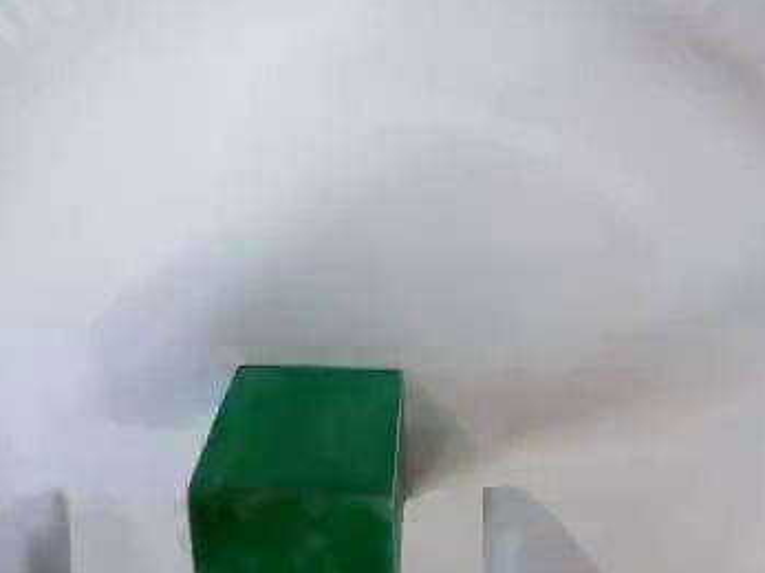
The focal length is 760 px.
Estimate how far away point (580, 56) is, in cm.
8.8
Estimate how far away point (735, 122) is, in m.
0.09
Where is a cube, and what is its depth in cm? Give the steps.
Location: (294, 492)
Edges: (188, 503), (399, 511)
Size in pixels = √((399 − 188)² + (511 − 503)²) = 211 px
Physical size ≈ 2.3 cm
Depth = focal length × physical size ÷ size in pixels = 760 × 2.3 ÷ 211 = 8.3 cm
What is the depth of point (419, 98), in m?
0.09
